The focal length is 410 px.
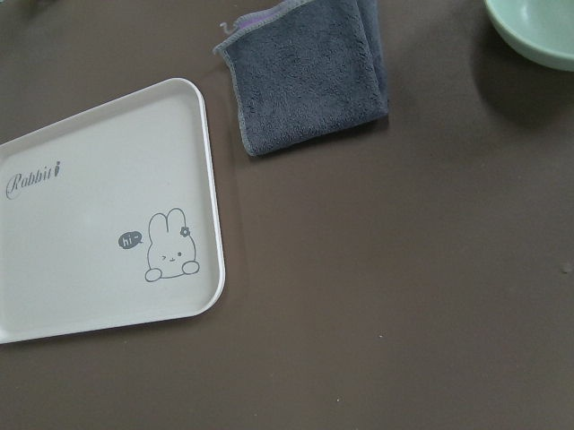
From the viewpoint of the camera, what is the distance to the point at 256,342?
1.123 feet

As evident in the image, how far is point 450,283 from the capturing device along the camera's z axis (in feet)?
0.962

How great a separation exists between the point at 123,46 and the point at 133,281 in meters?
0.249

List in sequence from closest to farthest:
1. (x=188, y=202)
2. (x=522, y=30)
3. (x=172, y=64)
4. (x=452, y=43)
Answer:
(x=522, y=30) < (x=452, y=43) < (x=188, y=202) < (x=172, y=64)

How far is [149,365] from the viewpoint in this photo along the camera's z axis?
0.379 metres

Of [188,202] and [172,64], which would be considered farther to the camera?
[172,64]

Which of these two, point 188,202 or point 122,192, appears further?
point 122,192

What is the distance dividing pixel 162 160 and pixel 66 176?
0.414 feet

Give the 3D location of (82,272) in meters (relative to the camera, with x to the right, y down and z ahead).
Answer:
(-0.209, 0.060, 0.421)

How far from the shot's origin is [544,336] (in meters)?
0.268

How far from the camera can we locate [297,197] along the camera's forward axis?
1.133 feet

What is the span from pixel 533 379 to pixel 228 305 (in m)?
0.230

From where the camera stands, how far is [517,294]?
0.277 metres

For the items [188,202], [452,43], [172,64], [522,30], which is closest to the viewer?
[522,30]

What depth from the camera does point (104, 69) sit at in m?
0.447

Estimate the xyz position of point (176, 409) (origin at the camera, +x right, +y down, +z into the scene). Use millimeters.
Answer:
(-98, 172, 363)

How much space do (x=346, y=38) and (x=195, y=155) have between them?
16.8 centimetres

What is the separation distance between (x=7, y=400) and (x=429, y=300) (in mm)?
448

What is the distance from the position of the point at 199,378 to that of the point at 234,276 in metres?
0.093

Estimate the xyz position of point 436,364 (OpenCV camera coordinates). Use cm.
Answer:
(10.4, 10.6, 29.0)

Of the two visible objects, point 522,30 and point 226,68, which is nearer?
point 522,30

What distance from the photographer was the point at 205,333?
0.361m

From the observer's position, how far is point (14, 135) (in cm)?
48.9
